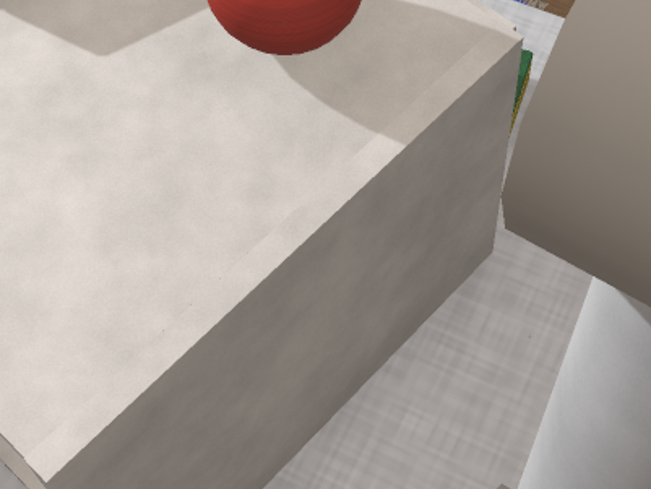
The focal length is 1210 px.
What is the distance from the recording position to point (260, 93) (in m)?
0.57

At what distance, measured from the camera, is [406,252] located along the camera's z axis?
646mm

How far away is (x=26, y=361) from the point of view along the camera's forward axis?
0.51 meters

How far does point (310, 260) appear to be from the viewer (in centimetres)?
55.2

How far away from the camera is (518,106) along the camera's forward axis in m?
0.81
